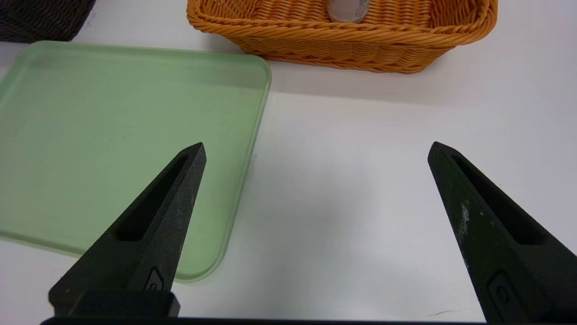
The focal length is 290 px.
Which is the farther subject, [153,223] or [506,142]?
[506,142]

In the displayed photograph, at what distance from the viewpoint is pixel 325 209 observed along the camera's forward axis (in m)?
0.294

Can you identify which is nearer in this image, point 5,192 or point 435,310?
point 435,310

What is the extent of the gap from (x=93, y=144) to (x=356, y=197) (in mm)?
318

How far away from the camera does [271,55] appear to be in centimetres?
36.1

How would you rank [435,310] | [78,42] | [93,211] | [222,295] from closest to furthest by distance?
[435,310], [222,295], [93,211], [78,42]

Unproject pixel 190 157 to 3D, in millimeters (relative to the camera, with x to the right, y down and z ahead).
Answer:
(-37, -2, 106)

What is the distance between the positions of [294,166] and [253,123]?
0.073m

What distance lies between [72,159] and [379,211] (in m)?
0.361

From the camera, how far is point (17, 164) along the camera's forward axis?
0.357 meters

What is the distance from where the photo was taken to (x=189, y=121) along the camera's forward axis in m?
0.352

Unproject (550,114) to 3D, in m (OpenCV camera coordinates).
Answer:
(0.274, -0.053, 0.306)

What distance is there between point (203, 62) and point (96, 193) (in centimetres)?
20.4

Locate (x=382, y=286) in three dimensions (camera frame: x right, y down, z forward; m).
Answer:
(0.082, 0.110, 0.261)

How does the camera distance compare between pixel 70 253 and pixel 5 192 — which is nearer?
pixel 70 253

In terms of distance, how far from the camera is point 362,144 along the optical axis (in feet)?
1.041

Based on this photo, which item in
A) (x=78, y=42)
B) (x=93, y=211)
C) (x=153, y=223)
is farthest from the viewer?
(x=78, y=42)

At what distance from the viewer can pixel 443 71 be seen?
342 millimetres

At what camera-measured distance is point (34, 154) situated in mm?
360

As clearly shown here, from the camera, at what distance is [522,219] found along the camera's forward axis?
0.262 ft

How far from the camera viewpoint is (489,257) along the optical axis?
79 millimetres

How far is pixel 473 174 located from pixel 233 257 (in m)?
0.239

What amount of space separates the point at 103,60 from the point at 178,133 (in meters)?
0.183
